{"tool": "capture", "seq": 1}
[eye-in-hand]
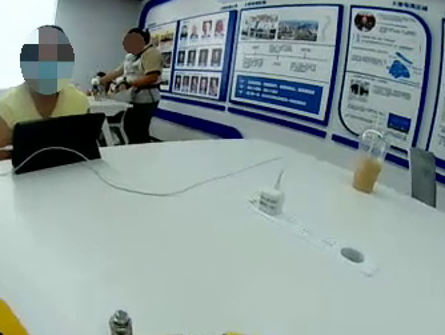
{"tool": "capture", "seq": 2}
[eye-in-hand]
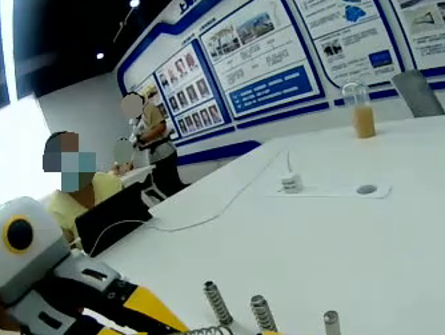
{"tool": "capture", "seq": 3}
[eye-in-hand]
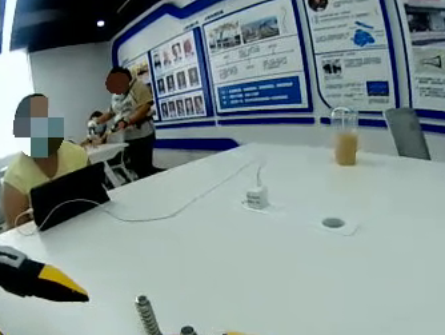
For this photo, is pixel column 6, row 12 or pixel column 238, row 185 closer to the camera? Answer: pixel column 238, row 185
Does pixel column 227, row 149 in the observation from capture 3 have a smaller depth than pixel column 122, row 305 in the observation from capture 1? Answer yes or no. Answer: no
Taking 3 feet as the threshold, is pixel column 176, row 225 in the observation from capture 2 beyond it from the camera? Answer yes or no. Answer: no
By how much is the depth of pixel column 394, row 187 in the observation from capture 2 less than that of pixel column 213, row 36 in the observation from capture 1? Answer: 8.6 feet
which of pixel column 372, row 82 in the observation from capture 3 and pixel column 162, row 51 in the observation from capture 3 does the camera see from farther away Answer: pixel column 162, row 51 in the observation from capture 3
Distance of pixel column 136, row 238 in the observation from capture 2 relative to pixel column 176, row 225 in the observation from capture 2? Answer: 0.4 feet
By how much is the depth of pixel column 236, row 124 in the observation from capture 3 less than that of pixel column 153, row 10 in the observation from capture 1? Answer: 3.3 feet
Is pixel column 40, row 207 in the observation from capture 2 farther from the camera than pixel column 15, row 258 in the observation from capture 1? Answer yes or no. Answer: no
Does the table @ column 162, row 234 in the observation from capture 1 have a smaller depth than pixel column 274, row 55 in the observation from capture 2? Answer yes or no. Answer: yes
